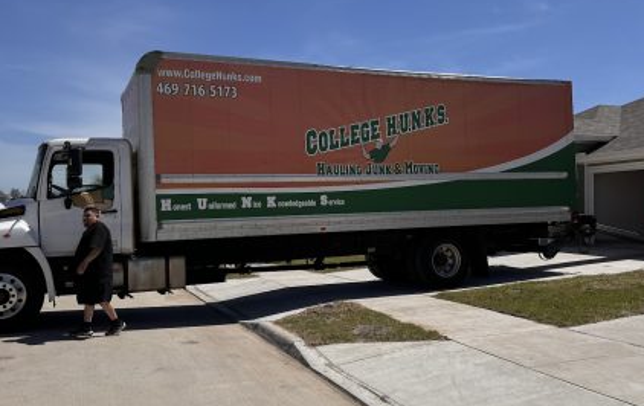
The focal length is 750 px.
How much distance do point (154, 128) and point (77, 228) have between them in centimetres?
174

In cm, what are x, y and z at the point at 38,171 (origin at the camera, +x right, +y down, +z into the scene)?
(-389, -43, 1064)

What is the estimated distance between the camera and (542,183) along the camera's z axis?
534 inches

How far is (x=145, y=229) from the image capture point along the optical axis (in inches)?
432

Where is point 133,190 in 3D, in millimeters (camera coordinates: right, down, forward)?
(-2722, -188, 11082)

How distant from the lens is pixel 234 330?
10.4 meters

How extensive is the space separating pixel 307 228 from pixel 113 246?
2.92 m

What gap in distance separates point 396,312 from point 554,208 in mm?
4771

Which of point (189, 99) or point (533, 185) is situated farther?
point (533, 185)

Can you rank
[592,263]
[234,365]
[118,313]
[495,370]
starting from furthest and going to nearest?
[592,263]
[118,313]
[234,365]
[495,370]

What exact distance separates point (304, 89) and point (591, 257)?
28.3 ft

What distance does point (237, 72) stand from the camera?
11.4m

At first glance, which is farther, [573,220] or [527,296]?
[573,220]

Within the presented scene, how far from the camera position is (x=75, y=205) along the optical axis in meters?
10.6

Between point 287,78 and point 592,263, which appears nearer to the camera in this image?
point 287,78

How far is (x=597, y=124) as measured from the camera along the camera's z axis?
21.9 m

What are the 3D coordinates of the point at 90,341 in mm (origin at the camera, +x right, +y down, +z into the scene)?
(-2902, 1742, 9659)

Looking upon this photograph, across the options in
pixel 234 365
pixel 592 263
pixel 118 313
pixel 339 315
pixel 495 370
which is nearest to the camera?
pixel 495 370

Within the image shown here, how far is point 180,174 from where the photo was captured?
36.0 feet

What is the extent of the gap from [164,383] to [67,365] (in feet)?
4.80

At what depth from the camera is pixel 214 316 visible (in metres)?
11.9

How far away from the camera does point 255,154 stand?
11.5 m

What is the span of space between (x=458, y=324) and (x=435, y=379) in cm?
267
